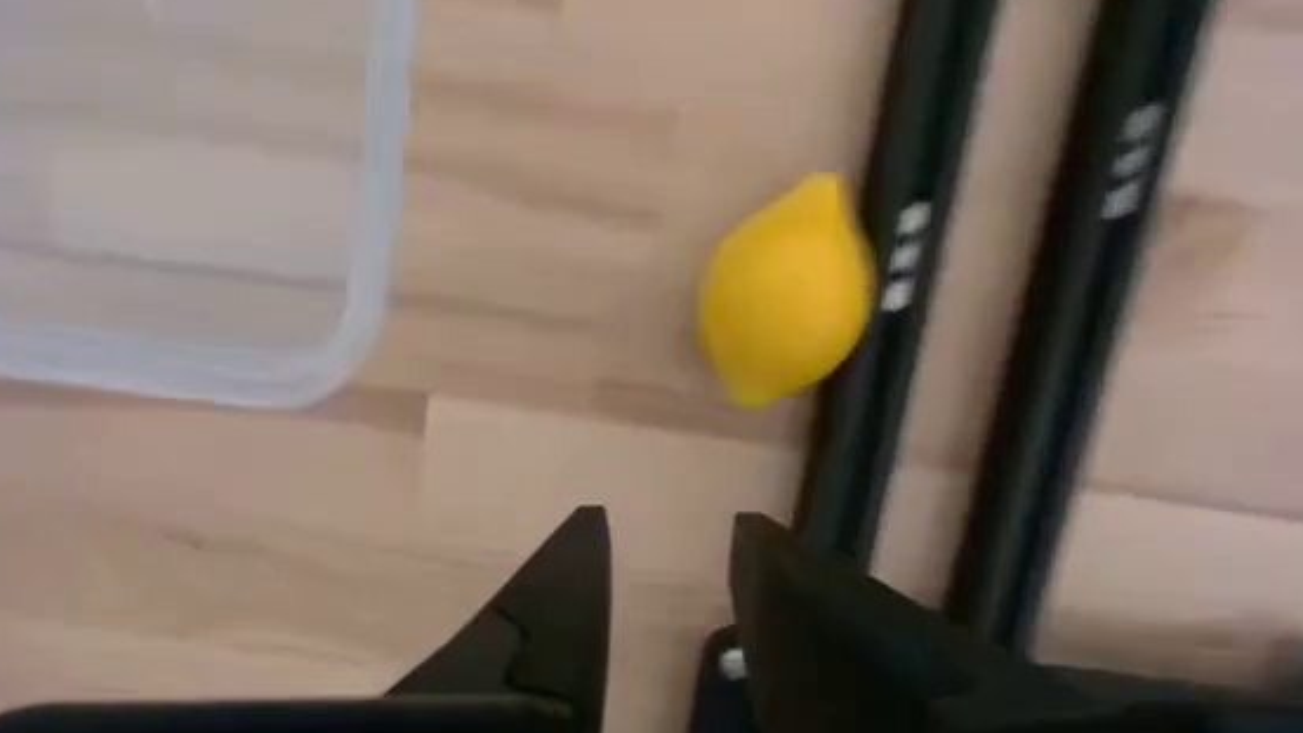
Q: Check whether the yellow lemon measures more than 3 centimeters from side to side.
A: Yep
